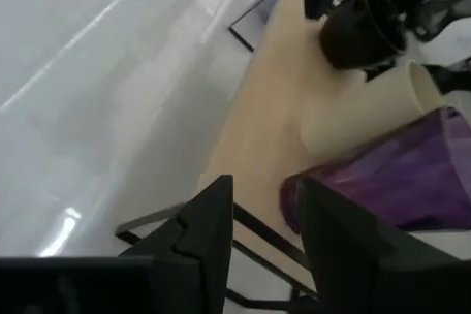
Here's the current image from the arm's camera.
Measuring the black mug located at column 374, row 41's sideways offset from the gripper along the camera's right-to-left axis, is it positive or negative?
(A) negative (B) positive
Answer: A
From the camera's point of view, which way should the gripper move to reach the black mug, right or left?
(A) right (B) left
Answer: A
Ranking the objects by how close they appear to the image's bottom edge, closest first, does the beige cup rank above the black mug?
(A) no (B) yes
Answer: B
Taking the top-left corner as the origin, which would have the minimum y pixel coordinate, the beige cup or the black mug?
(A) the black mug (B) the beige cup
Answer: A
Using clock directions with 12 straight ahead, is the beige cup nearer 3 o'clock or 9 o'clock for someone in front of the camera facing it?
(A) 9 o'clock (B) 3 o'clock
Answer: A
